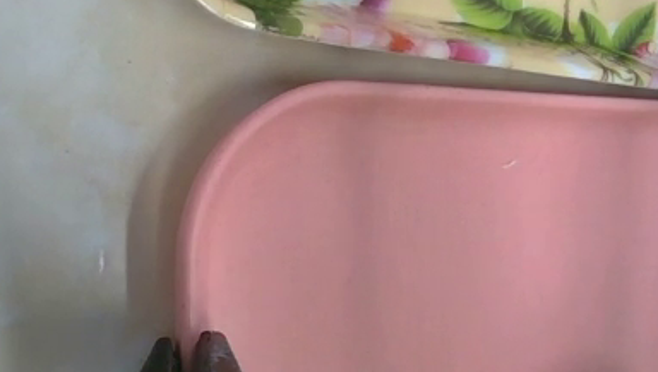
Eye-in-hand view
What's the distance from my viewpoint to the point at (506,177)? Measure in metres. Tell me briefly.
Along the camera's viewing axis, the point at (506,177) is 0.187 metres out.
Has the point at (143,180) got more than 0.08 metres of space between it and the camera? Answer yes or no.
yes
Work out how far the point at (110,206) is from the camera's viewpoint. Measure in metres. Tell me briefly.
The camera is separated from the point at (110,206) by 0.140 metres.
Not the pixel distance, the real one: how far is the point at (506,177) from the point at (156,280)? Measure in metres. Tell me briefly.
The real-world distance between the point at (506,177) and the point at (156,280) is approximately 0.089 metres.
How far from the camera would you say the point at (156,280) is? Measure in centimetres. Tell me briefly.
The point at (156,280) lies at roughly 14.5 centimetres from the camera.
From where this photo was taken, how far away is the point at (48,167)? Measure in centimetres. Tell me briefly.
The point at (48,167) is at a depth of 13.3 centimetres.
